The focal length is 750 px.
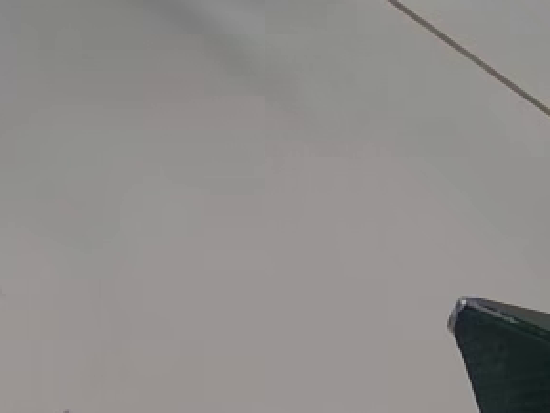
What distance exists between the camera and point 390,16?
34.2cm

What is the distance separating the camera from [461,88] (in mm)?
316

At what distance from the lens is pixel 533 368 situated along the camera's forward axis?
0.088 m

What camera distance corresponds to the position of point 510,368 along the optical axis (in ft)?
0.308

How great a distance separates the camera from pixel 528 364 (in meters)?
0.090

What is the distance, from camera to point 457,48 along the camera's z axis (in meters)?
0.337
